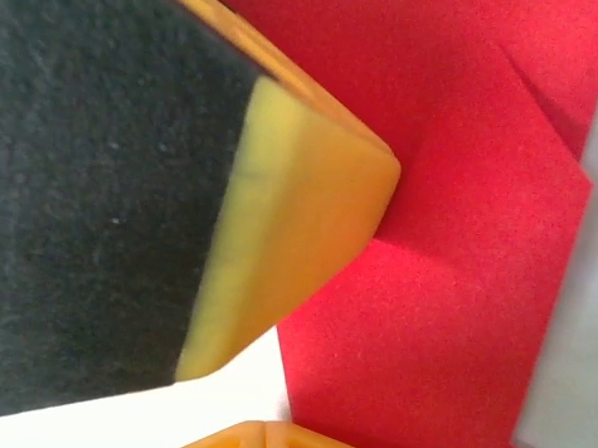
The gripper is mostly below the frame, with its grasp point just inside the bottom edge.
To reach the red paper at 411,354, how far do I go left or right, up or down, forward or back in cm? Return JSON. Use signs: + is right and down and forward.
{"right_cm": 2.3, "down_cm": -2.5, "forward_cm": -0.5}
